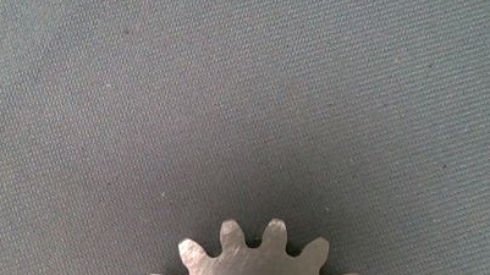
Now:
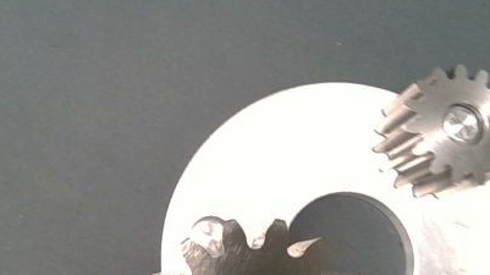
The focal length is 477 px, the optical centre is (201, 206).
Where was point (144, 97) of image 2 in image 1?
out of view
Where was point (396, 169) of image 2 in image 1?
out of view
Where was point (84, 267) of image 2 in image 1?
[450, 252]
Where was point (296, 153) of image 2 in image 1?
out of view
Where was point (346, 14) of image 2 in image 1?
out of view
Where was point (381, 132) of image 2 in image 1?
out of view
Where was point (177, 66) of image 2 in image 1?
out of view
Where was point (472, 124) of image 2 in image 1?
out of view
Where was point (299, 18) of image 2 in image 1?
out of view
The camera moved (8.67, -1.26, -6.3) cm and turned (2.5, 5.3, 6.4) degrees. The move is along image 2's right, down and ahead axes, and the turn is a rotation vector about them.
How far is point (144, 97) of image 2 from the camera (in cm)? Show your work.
Same point in image 1: out of view, so can't triangulate
Depth by eye ≈ 18.0 cm
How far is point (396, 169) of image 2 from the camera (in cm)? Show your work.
Same point in image 1: out of view, so can't triangulate
Depth by eye ≈ 17.0 cm
